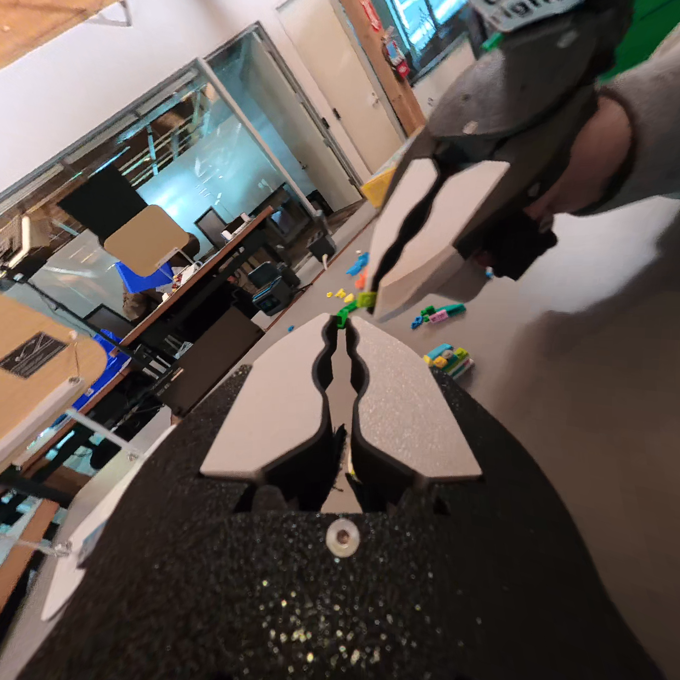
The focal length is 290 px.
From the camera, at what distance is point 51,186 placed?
2.97 meters

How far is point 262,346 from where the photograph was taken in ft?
1.73

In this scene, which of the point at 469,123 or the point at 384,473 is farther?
the point at 469,123

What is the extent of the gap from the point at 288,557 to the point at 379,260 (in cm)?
14.3

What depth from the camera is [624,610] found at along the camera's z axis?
0.10 m

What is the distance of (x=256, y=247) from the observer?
1791mm

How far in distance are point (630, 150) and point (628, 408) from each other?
0.427ft

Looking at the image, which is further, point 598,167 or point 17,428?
point 17,428

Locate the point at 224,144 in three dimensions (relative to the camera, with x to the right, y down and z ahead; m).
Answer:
(-1.445, -2.453, 3.576)

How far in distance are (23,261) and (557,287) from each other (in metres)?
1.87

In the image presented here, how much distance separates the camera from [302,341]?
0.11 metres

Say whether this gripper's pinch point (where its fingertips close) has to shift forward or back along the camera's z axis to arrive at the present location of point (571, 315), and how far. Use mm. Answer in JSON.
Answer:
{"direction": "forward", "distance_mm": 46}

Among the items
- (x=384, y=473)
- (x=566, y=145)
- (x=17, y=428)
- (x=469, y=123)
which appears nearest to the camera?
(x=384, y=473)

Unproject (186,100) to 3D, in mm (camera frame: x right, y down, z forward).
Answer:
(-1792, -2795, 3323)

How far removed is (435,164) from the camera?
0.507ft

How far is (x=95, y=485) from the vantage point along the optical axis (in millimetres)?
562

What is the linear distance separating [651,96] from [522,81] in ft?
0.23

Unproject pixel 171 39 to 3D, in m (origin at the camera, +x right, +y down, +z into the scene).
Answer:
(-1.809, -3.231, 3.064)

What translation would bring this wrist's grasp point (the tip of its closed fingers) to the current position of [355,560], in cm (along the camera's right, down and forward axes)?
(0.2, 4.6, -9.7)

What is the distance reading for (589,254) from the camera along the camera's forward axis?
0.21 meters

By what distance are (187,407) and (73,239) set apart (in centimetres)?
360.9

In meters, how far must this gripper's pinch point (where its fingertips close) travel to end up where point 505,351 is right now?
0.13

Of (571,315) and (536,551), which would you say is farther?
(571,315)

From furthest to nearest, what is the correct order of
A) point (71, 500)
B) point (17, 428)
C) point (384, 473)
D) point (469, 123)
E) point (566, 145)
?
point (71, 500)
point (17, 428)
point (469, 123)
point (566, 145)
point (384, 473)

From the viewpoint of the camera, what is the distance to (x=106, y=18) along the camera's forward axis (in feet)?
9.17

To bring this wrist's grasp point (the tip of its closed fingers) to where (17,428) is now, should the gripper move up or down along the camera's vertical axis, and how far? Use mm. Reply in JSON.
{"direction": "down", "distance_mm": 116}

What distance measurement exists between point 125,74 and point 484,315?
175.93 inches
